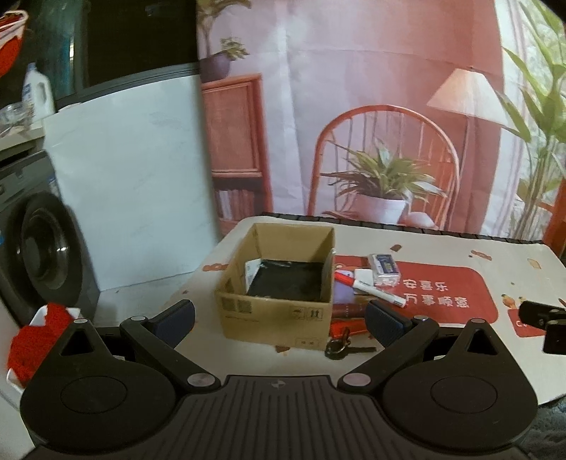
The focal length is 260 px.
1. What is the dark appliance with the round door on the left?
A front-loading washing machine
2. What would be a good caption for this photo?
A robot gripper's view of a cluttered table in a home-like room.
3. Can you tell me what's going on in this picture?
A black two-fingered gripper faces a light table holding an open box and some small items, with a washing machine to the left and a backdrop printed with a chair, plants and a lamp behind.
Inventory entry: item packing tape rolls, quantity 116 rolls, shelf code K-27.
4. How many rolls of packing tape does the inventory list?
The inventory lists 116 rolls of packing tape.
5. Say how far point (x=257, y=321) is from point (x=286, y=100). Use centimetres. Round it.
approx. 54 centimeters
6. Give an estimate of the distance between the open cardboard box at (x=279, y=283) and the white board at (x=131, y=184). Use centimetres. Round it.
approx. 95 centimeters
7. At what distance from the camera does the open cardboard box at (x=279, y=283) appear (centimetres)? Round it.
approx. 46 centimeters
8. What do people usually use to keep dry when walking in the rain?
An umbrella or raincoat
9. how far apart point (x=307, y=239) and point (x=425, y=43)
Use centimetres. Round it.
approx. 55 centimeters
